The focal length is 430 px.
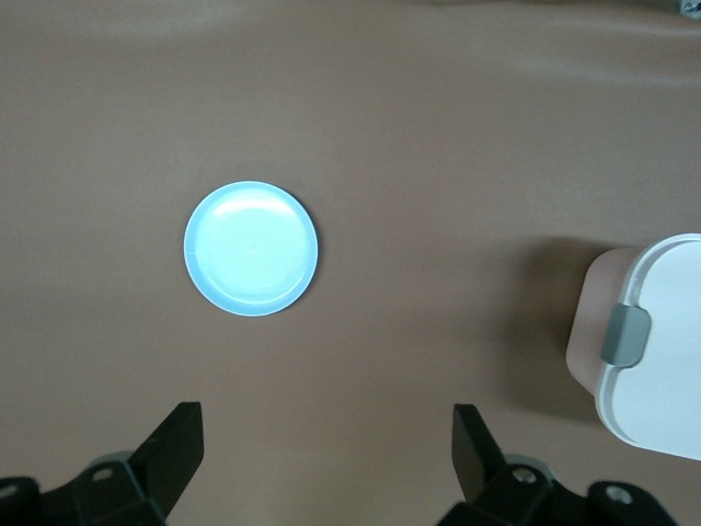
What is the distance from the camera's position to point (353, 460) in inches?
24.81

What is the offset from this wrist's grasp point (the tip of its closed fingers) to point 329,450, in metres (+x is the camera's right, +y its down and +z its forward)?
(-0.027, 0.210, 0.465)

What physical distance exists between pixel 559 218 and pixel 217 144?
0.482 metres

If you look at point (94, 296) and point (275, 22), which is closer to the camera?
point (275, 22)

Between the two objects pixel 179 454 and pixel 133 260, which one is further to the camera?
pixel 133 260

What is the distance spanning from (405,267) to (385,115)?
20.9 centimetres

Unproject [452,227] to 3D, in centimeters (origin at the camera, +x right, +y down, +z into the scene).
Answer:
(13.7, -5.6, 58.7)

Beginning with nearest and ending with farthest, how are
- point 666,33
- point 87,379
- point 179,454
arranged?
point 179,454 < point 666,33 < point 87,379

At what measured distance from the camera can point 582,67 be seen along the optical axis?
55.7 centimetres

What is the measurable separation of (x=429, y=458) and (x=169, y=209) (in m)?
0.522

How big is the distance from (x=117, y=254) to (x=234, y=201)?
0.629 ft

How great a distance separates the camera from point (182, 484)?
132 millimetres

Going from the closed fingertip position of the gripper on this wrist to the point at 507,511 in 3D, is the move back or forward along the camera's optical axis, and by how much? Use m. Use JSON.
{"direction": "back", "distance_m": 0.075}

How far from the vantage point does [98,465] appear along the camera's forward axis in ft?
0.353

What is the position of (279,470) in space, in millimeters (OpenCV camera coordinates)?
(-112, 306, 636)

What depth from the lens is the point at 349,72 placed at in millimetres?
568

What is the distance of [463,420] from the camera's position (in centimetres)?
13.8

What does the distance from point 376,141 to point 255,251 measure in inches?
8.83

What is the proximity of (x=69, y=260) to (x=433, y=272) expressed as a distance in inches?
20.60

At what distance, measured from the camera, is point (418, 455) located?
62.5 centimetres

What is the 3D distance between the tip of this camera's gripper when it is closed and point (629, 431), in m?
0.437

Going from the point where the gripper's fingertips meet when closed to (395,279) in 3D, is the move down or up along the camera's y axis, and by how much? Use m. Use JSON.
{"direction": "up", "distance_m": 0.045}

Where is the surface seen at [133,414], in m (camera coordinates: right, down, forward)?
(-0.332, 0.221, 0.634)

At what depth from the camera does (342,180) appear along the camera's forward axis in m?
0.585

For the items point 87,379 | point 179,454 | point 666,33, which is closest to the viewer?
point 179,454

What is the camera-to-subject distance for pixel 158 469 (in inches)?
4.62

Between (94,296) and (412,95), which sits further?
(94,296)
